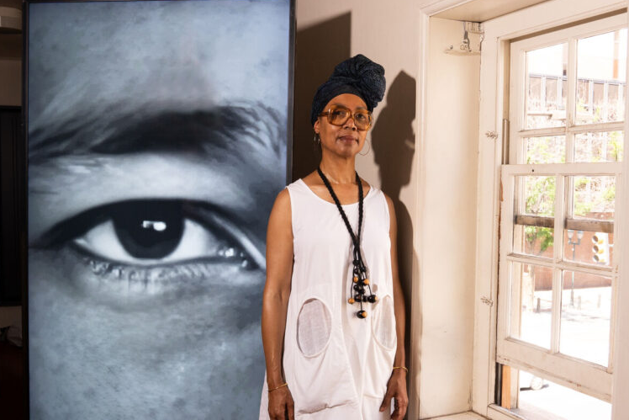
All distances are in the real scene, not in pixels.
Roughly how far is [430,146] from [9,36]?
3975 mm

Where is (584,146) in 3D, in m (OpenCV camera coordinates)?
(0.76, -0.18, 1.74)

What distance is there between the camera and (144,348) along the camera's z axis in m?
2.16

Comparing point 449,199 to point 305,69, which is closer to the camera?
point 449,199

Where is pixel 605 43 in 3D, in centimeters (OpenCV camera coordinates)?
(79, -45, 170)

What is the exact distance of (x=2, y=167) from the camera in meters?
5.70

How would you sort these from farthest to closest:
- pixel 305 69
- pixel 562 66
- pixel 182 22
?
pixel 305 69 → pixel 182 22 → pixel 562 66

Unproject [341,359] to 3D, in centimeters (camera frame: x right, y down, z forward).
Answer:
(8, 42, 170)

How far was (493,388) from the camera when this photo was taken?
2.04m

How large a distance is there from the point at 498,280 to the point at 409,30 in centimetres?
87

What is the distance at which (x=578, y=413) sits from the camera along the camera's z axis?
5.98ft

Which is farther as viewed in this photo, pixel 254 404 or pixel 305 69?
pixel 305 69

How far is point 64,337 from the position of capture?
220 centimetres

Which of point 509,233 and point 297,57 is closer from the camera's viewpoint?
point 509,233

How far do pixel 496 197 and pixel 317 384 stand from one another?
2.79 ft

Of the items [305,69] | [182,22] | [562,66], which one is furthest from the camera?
[305,69]

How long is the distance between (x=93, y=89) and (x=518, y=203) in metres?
1.51

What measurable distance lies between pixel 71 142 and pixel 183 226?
1.68ft

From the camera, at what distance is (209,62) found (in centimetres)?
214

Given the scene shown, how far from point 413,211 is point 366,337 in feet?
1.55

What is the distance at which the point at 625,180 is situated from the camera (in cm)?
81

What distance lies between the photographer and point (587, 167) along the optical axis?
1.71 m

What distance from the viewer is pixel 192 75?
2.14 m
